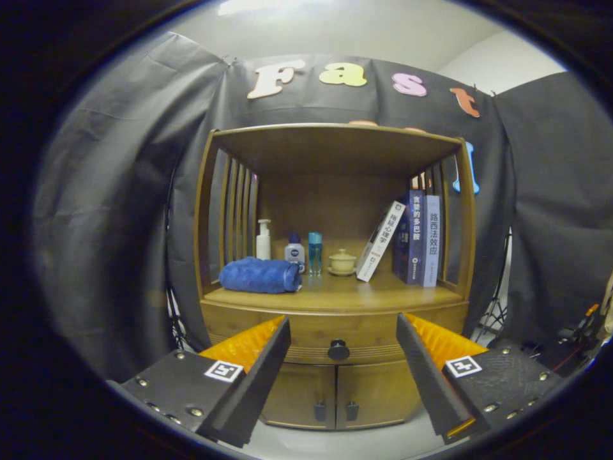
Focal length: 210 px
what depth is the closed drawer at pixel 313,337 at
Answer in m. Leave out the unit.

0.324

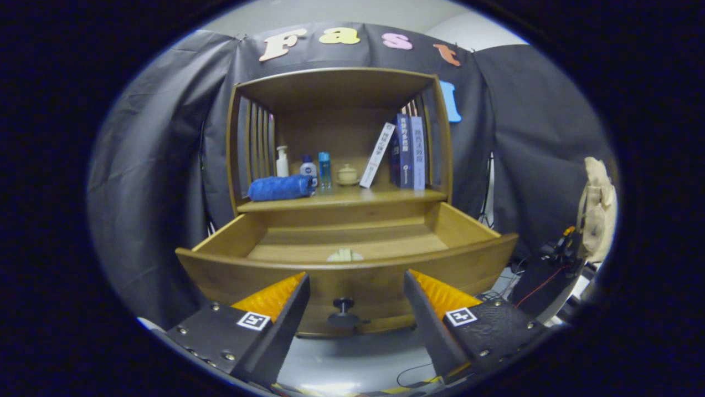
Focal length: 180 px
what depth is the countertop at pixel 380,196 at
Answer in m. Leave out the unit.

0.437

